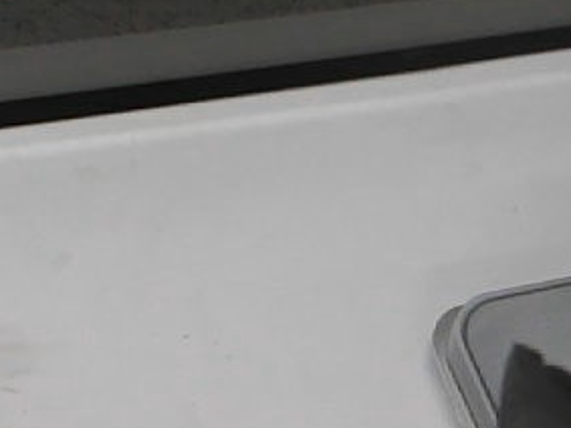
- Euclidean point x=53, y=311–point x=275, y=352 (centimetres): 9.9
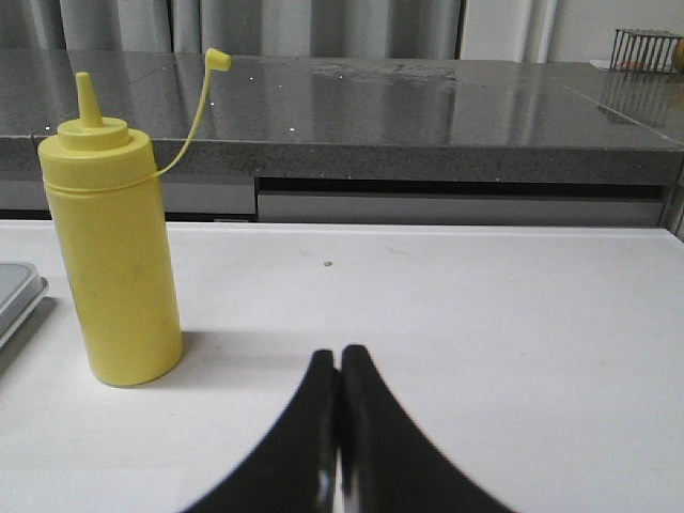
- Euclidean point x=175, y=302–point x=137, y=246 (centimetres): 6.6
